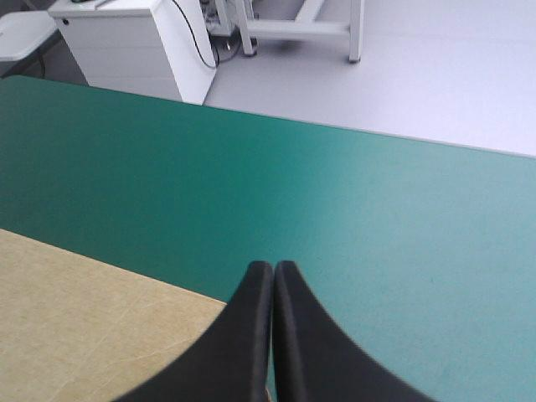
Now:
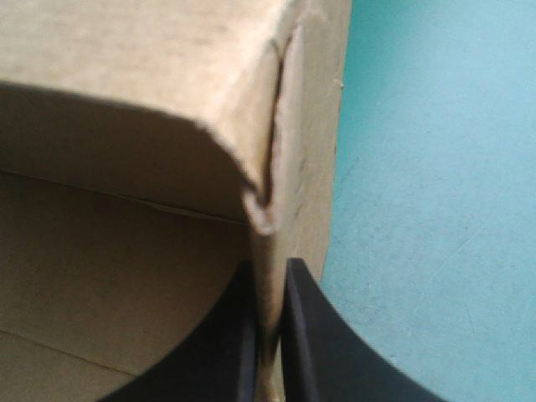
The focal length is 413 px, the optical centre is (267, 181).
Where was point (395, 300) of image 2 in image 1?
out of view
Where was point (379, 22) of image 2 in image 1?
[286, 194]
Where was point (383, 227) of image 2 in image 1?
hidden
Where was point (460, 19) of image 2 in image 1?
[337, 187]
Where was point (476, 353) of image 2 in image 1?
out of view
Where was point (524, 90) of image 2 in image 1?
[375, 241]
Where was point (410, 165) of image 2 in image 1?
hidden
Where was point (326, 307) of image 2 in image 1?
on the gripper
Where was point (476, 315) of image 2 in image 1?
out of view
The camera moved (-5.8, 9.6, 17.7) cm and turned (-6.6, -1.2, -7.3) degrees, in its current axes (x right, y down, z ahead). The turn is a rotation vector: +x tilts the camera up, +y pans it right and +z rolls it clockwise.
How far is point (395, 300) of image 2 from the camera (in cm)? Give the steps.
Same point in image 1: out of view, so can't triangulate
Depth by eye ≈ 22.4 cm
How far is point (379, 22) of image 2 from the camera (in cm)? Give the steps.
Same point in image 1: (286, 194)
Lens distortion: small
Without the rotation = (286, 194) rotated by (6.6, 1.2, 7.3) degrees = (296, 149)
Parallax in y = 149 − 22 = 127 px
Pixels from centre = 149 − 181 = -32 px
Depth = (focal length × move down − pixels from centre × move ahead) ÷ parallax = (413 × 9.6 − (-32) × 17.7) ÷ 127 = (3964.8 − (-566.4)) ÷ 127 = 4531.2 ÷ 127 = 35.7 cm
